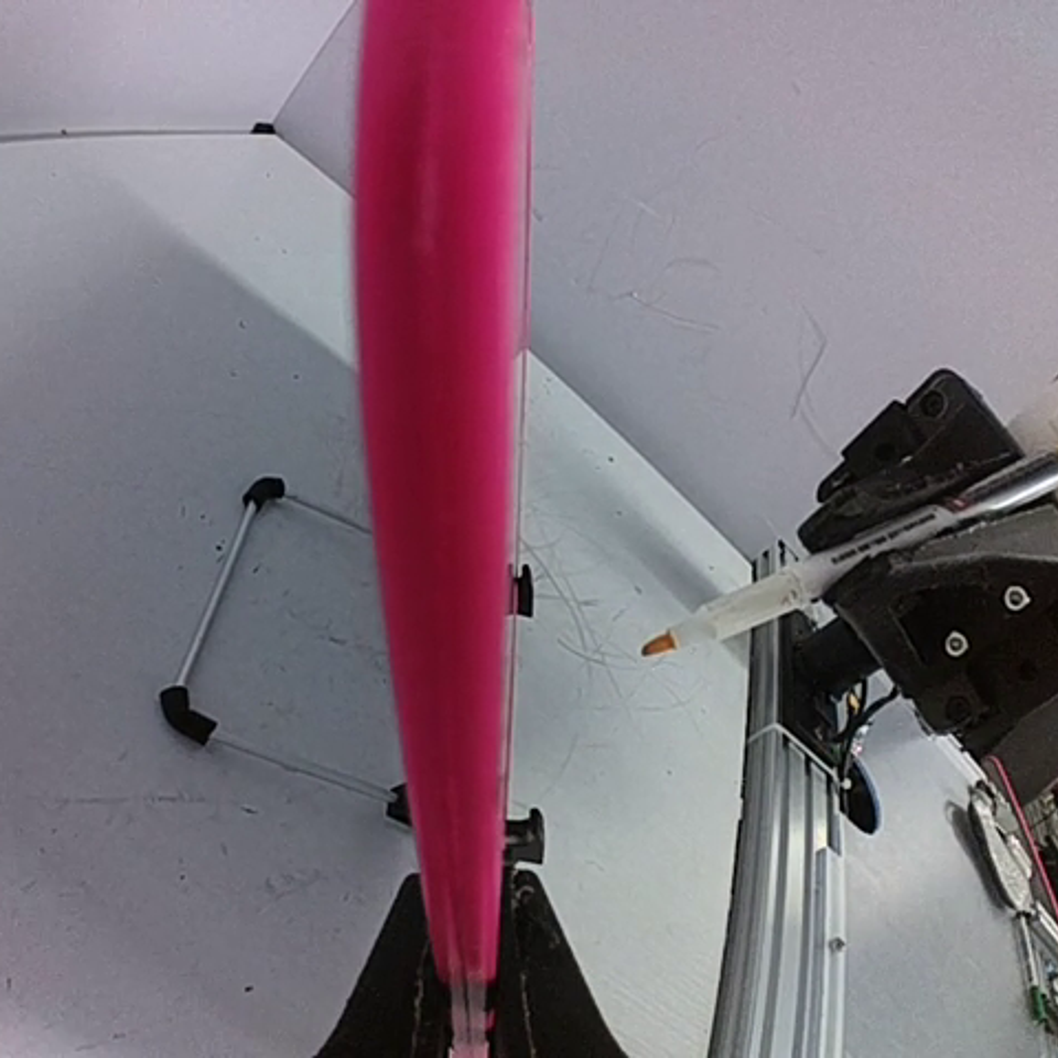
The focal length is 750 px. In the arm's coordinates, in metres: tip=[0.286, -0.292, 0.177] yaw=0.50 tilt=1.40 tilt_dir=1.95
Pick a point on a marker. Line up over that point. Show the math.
Marker: pixel (783, 594)
Where the gripper would land: (156, 1045)
Offset right in the picture ≈ 0.052 m
Offset up in the picture ≈ 0.063 m
Picture right, in the arm's axes = (cos(yaw), sin(yaw)) = (cos(0.50), sin(0.50)) = (0.878, 0.479)
Picture up, in the arm's axes = (-sin(yaw), cos(yaw)) = (-0.479, 0.878)
Move = offset right × picture right + offset up × picture up = 0.052 × (0.878, 0.479) + 0.063 × (-0.479, 0.878) = (0.015, 0.080) m
New position = tip + move = (0.286, -0.292) + (0.015, 0.080) = (0.301, -0.212) m
Distance to move = √(0.015² + 0.080²) = 0.081 m
Lined up to begin with (within 0.02 m)? 0.081 ≥ 0.02, so no
